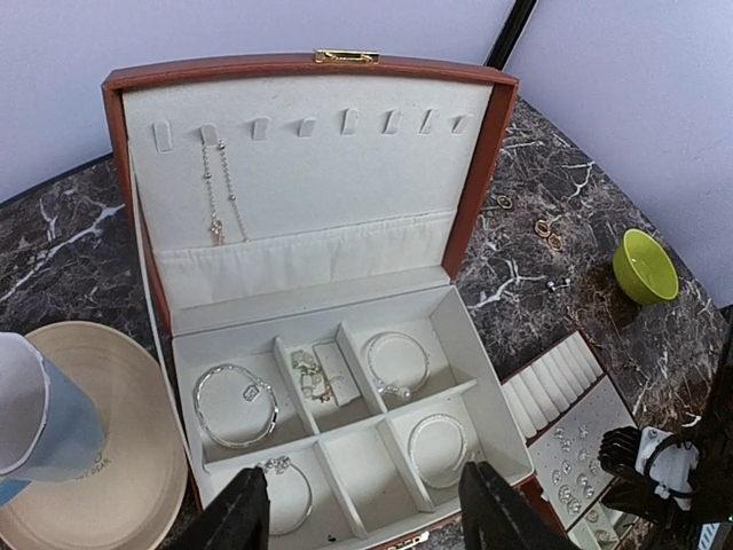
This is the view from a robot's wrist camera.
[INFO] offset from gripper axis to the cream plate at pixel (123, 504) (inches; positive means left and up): [7, -6]
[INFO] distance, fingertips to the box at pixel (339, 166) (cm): 18
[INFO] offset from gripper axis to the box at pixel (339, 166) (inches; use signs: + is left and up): [1, 2]
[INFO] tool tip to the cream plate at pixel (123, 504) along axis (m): 0.07
